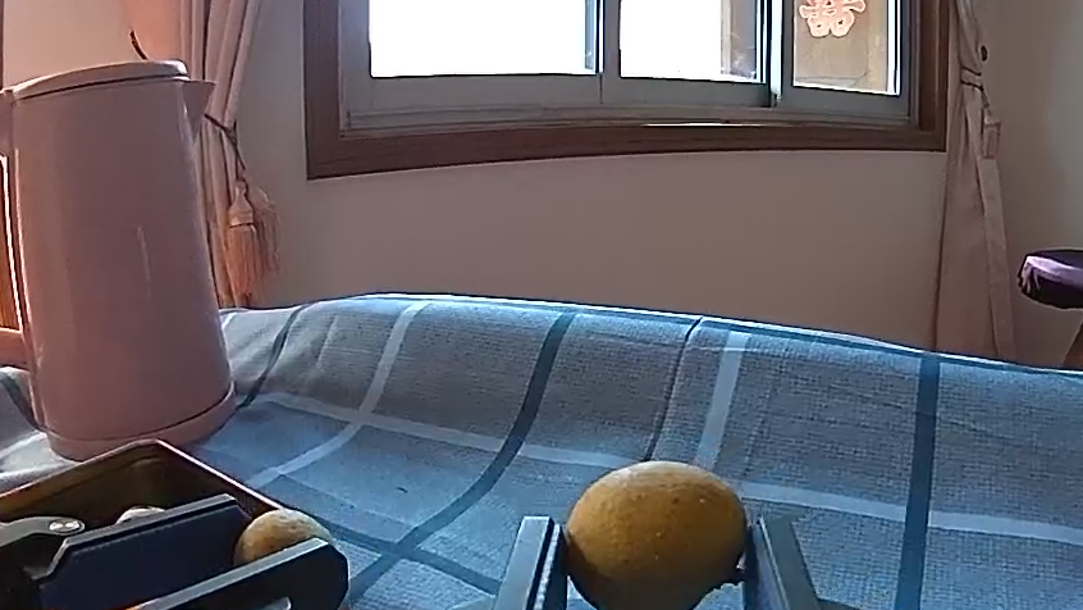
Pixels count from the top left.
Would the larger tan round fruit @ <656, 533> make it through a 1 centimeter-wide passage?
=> no
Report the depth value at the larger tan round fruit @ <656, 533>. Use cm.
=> ~11.1 centimeters
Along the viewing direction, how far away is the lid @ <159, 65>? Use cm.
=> ~37.0 centimeters
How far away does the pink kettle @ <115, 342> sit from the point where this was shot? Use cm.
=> ~37.9 centimeters
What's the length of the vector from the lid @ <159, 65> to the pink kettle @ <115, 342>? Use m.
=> ~0.162 meters
